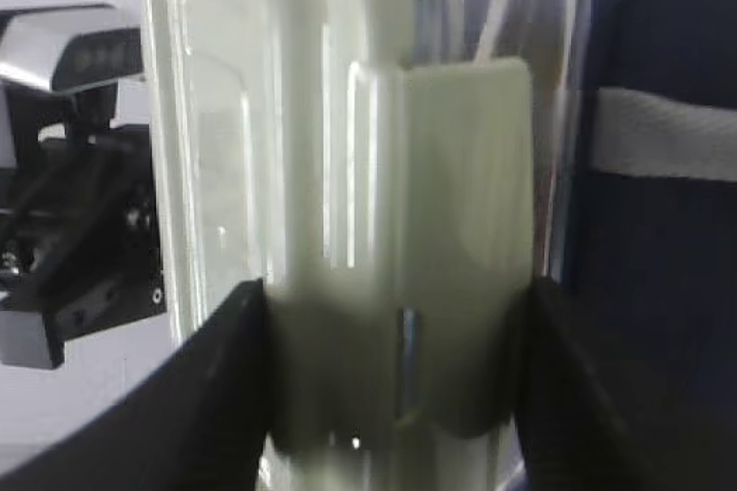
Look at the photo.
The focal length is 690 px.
The distance separating the smooth sage lid seen at (x=328, y=217) from the fingertips is 1.3 inches.
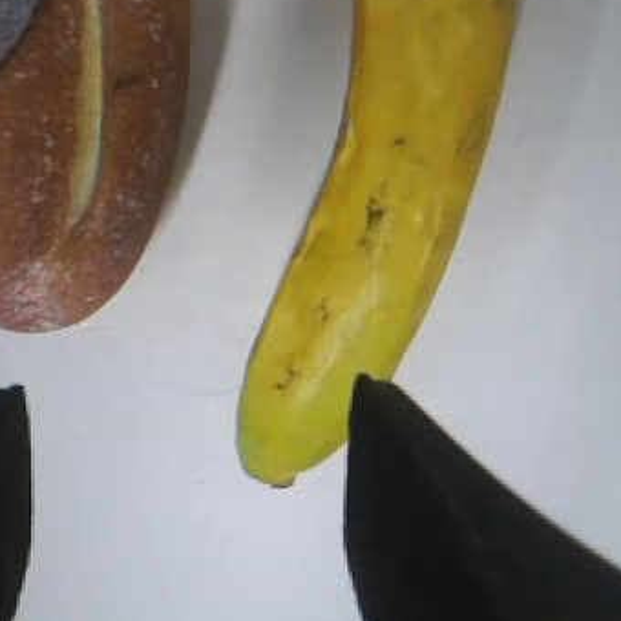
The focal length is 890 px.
The distance separating the bread seen at (x=63, y=110) from the fingertips is 4.5 inches.
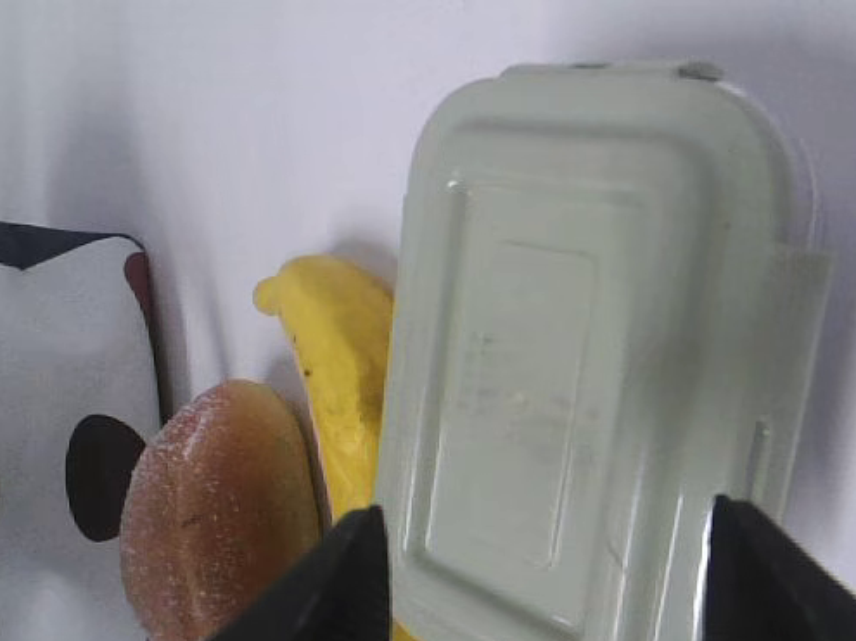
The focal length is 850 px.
The distance separating the lunch box seen at (x=583, y=382) from the fingertips is 2.4 inches.
